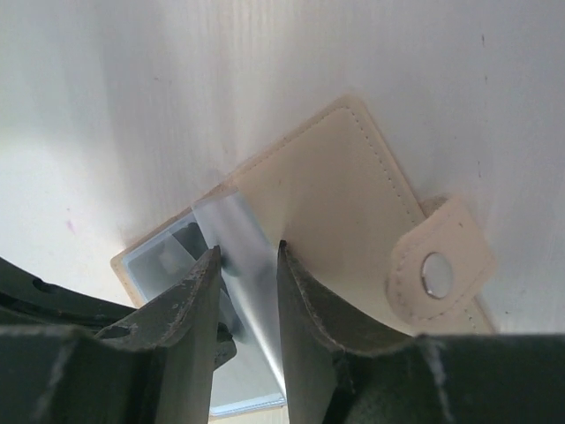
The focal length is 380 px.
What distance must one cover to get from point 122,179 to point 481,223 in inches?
6.48

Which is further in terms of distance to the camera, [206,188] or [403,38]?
[206,188]

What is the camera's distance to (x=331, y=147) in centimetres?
13.1

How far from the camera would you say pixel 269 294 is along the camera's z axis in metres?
0.157

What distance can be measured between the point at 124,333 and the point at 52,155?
0.653 ft

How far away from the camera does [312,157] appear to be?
136 millimetres

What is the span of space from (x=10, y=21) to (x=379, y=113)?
0.218 m

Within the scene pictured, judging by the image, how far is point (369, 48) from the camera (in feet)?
0.381

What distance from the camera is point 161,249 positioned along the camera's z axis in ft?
0.593

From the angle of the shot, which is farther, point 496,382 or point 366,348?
point 366,348

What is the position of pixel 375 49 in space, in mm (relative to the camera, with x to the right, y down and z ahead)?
(28, -48, 116)

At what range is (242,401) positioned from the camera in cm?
19.0

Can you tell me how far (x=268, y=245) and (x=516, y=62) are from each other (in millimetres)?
99

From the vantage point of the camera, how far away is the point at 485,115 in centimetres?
10.7

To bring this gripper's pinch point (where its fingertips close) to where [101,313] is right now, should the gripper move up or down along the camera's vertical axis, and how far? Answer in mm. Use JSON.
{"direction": "down", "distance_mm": 20}

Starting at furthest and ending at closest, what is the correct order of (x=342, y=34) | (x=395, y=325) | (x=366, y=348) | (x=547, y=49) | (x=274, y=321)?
(x=274, y=321), (x=395, y=325), (x=342, y=34), (x=547, y=49), (x=366, y=348)

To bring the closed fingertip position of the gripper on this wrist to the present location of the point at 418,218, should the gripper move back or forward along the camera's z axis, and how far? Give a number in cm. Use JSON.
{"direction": "back", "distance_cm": 2.5}

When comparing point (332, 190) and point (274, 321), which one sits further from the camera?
point (274, 321)

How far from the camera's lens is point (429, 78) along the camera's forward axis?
4.36 inches

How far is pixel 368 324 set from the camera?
8.0cm

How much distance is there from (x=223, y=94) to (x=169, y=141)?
39 mm

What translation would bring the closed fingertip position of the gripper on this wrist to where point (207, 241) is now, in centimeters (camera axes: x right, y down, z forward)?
(-1.9, -0.4, 1.3)

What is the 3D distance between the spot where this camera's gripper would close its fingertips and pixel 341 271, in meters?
0.036

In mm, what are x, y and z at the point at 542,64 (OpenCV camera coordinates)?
(64, -36, 98)

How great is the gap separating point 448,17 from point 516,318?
89 millimetres

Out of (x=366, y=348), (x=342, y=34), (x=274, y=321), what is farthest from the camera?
(x=274, y=321)

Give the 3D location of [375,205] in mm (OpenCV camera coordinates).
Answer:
(31, -2, 130)
